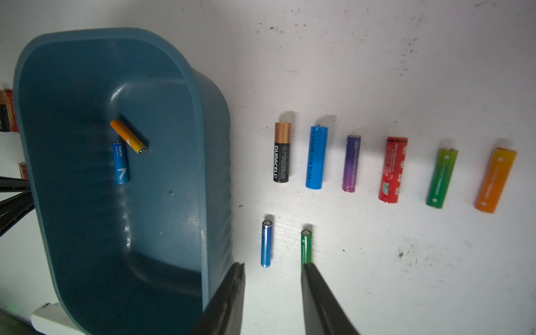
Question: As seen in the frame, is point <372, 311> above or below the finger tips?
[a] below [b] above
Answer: [a] below

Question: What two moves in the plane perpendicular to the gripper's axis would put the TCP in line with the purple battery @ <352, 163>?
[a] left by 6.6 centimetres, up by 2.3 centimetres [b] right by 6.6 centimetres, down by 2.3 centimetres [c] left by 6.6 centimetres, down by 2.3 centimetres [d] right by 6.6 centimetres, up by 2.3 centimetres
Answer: [d] right by 6.6 centimetres, up by 2.3 centimetres

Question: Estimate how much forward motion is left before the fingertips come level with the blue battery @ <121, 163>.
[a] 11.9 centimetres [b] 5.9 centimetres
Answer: [a] 11.9 centimetres

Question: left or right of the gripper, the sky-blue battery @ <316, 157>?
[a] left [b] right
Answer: [b] right

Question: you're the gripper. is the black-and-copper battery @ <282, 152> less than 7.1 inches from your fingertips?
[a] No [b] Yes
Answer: [b] Yes

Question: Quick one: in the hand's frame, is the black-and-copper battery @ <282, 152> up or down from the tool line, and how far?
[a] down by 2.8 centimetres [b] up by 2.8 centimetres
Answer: [b] up by 2.8 centimetres

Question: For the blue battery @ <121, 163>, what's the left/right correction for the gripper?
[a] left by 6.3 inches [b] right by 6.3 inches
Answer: [a] left by 6.3 inches

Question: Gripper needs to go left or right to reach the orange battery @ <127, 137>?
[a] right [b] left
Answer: [b] left

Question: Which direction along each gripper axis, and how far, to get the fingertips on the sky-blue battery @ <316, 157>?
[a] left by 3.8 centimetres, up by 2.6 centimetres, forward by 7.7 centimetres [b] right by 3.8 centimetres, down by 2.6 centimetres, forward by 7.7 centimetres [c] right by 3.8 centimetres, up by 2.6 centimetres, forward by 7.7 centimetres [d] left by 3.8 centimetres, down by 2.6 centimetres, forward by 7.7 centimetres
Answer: [c] right by 3.8 centimetres, up by 2.6 centimetres, forward by 7.7 centimetres

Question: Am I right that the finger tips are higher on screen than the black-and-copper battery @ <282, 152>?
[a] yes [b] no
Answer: [b] no

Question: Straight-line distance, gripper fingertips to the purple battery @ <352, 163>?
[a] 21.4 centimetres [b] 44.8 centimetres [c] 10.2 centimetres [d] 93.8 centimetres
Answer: [c] 10.2 centimetres

